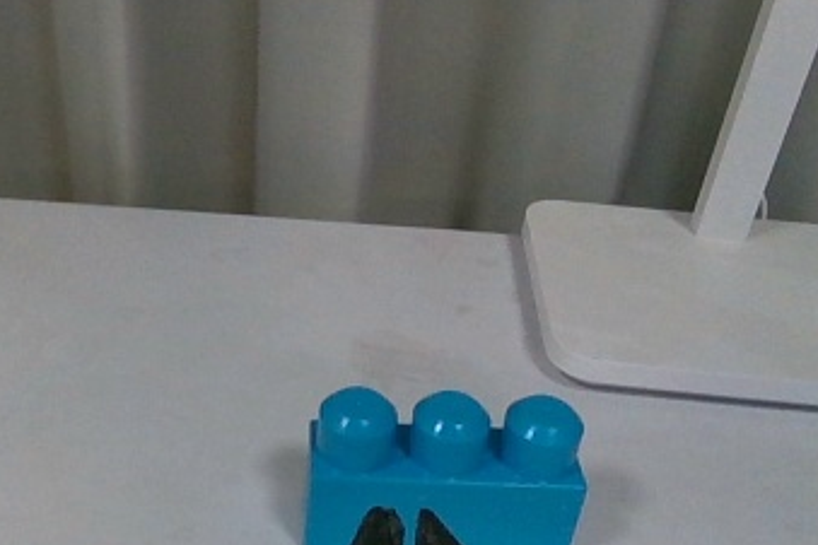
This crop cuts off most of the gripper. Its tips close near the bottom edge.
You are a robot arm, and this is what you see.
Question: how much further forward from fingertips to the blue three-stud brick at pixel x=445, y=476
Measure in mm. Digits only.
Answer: 195

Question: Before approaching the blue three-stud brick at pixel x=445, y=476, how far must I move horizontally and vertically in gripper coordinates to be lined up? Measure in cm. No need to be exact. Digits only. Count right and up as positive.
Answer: 4, -14

